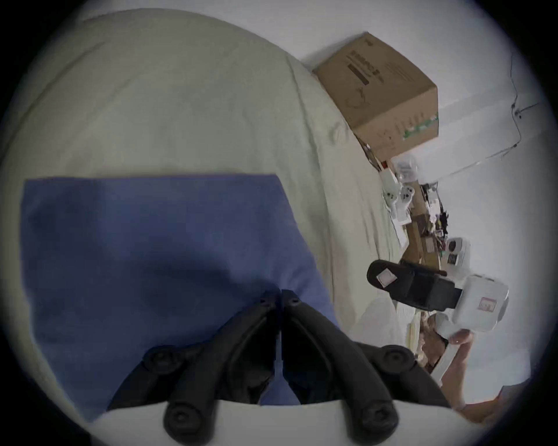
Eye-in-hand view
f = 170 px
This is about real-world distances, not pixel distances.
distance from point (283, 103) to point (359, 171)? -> 29.5 cm
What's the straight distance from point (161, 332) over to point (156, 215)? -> 7.6 cm
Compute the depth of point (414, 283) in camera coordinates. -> 13.8 cm
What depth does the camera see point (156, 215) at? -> 9.1 cm
